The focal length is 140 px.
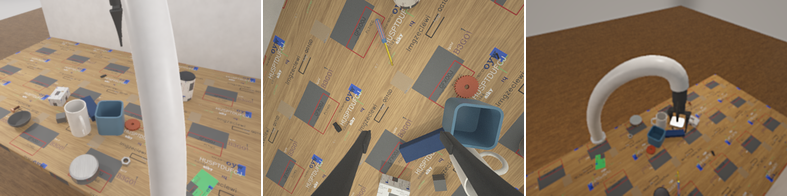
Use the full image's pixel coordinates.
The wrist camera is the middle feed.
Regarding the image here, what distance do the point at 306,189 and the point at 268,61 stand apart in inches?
17.26

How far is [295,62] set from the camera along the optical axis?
41.1cm

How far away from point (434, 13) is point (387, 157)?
16.36 inches

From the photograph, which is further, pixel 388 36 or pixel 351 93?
pixel 351 93

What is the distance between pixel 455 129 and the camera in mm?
374

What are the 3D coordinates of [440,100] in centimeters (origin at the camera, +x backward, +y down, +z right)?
(-37.1, 0.7, 12.8)

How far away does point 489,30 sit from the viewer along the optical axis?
1.086 feet

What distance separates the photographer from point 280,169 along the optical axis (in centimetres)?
47.9

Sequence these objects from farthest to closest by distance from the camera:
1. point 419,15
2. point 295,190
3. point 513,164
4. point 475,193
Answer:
point 295,190 → point 513,164 → point 419,15 → point 475,193

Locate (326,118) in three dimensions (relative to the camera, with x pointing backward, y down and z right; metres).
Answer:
(-0.425, 0.064, -0.206)

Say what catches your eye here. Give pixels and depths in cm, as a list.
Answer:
- plug [337, 127]: 41.7 cm
- bolt [498, 56]: 33.3 cm
- gear [470, 88]: 34.9 cm
- bin [473, 122]: 36.5 cm
- block [422, 146]: 36.8 cm
- box [393, 186]: 38.6 cm

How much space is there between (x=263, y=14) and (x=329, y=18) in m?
0.17

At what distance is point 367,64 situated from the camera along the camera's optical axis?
0.38 metres

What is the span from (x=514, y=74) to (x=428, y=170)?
1.105 feet

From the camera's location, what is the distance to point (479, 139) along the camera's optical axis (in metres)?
0.33

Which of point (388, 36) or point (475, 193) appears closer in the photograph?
point (475, 193)

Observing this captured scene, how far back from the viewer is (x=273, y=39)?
0.41m

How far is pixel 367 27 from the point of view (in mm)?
368
